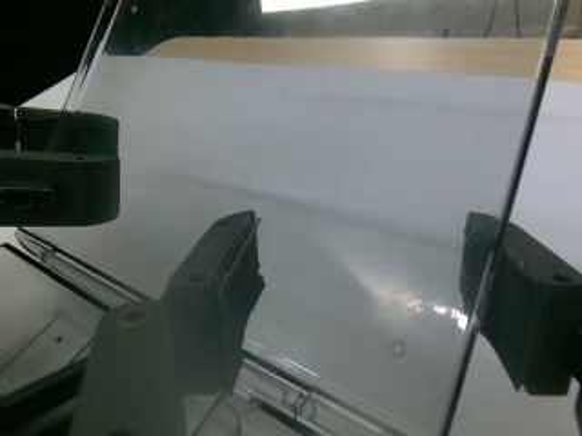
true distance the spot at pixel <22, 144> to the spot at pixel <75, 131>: 2.1 centimeters.
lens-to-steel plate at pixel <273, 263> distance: Can't see any steel plate.
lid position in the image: <324, 155>
